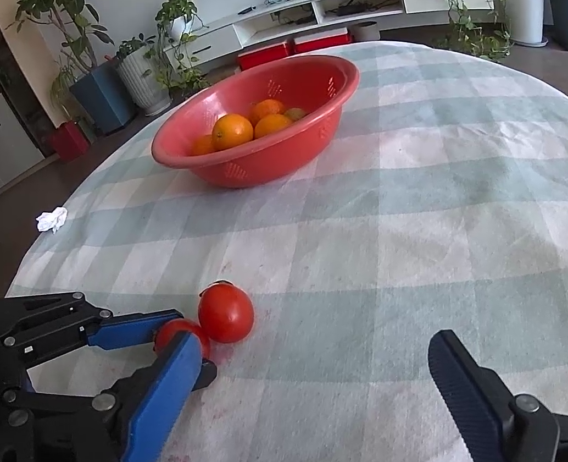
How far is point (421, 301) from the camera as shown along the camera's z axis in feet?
0.53

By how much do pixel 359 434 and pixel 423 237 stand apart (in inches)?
4.59

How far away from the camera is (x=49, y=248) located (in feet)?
1.17

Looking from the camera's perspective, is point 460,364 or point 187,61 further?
point 187,61

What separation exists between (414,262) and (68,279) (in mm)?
317

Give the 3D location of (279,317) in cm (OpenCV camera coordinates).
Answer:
(-0.3, 4.8, 18.6)

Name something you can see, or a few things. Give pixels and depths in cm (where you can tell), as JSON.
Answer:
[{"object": "held tomato", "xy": [171, 330]}, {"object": "crumpled white tissue", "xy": [52, 221], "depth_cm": 37.4}]

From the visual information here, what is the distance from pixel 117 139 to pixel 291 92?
7.645 ft

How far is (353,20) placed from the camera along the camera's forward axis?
1.62 metres

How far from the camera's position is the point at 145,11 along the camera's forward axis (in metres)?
1.93

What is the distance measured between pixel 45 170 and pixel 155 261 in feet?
11.13

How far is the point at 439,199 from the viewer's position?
0.20 metres

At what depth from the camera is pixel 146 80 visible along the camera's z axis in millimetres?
2039

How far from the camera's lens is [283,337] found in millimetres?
177

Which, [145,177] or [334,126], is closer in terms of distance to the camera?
[334,126]

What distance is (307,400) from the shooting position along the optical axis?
147 mm

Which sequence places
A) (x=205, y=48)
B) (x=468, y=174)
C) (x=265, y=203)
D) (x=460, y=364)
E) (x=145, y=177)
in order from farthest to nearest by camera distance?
(x=205, y=48), (x=145, y=177), (x=265, y=203), (x=468, y=174), (x=460, y=364)

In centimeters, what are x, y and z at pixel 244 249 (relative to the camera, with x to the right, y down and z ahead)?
(-2.8, 1.3, 23.3)
